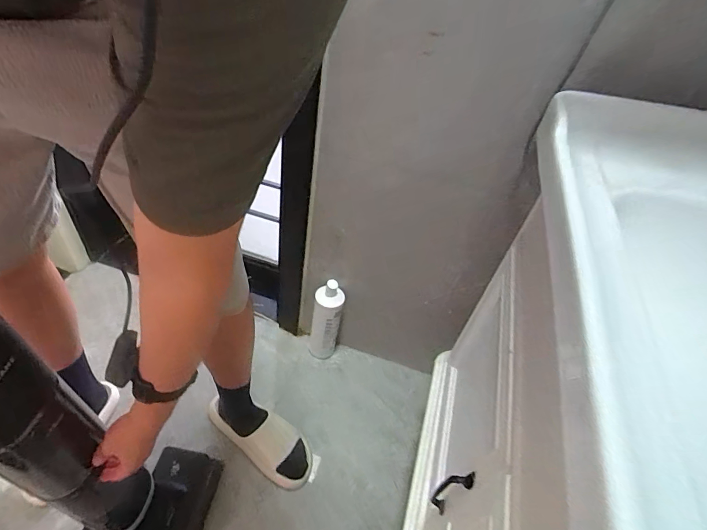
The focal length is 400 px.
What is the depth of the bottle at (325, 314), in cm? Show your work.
Edges: (333, 279), (318, 358)
Physical size ~ 21.6 cm
Size in the image = sqrt((333 - 318)**2 + (358 - 279)**2) = 80 px
Distance = focal length * physical size / size in the image = 400 * 21.6 / 80 = 108.0 cm
